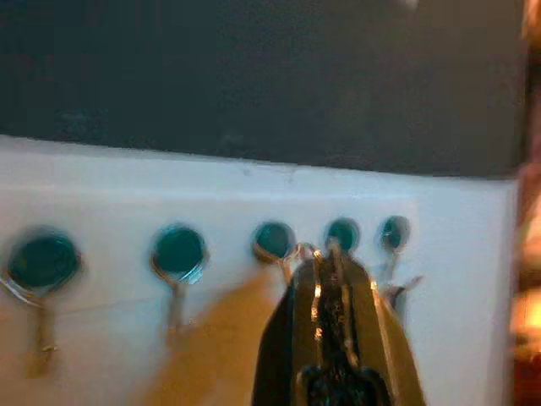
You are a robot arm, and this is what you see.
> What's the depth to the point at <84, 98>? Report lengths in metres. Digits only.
0.106
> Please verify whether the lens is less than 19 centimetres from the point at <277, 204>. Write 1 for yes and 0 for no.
1
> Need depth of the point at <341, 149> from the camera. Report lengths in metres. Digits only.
0.167
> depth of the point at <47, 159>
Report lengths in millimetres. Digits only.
99
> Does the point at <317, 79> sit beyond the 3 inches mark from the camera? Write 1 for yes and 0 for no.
1
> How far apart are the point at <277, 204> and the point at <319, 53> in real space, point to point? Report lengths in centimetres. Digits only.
7.6
